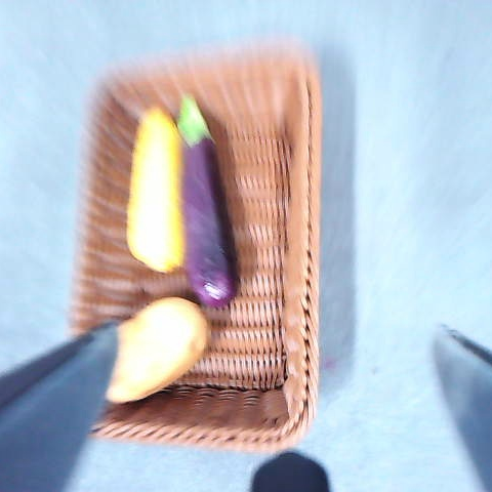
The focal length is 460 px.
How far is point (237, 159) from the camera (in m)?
0.408
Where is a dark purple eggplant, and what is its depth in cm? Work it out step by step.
Position in the image: (209, 245)
Edge pixels: (198, 108), (213, 307)
Size in the image = √((213 − 198)² + (307 − 108)²) = 200 px
Actual size ≈ 16.9 cm
Distance = focal length × actual size / size in the image = 460 × 16.9 / 200 = 38.9 cm
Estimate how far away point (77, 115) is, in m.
0.465
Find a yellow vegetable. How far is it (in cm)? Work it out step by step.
Position in the image: (155, 219)
Edge pixels: (155, 108), (155, 270)
Size in the image = 270 − 108 = 162 px
Actual size ≈ 14.2 cm
Distance = focal length × actual size / size in the image = 460 × 14.2 / 162 = 40.3 cm
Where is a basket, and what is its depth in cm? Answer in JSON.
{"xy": [273, 210], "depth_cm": 39.4}
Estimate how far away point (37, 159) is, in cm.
46.7
